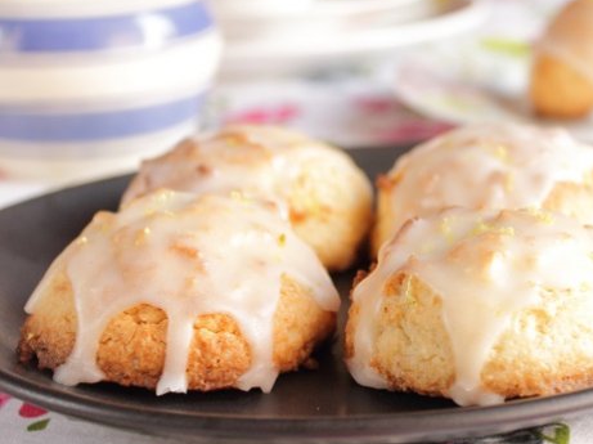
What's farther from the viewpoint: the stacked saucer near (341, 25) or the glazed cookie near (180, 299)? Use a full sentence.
Measured from the camera, the farther of the stacked saucer near (341, 25) and the glazed cookie near (180, 299) is the stacked saucer.

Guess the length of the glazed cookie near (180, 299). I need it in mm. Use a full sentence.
The longest visible dimension of the glazed cookie near (180, 299) is 76 millimeters.

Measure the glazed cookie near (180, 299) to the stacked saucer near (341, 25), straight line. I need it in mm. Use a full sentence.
Going straight from the glazed cookie near (180, 299) to the stacked saucer near (341, 25) covers 334 millimeters.

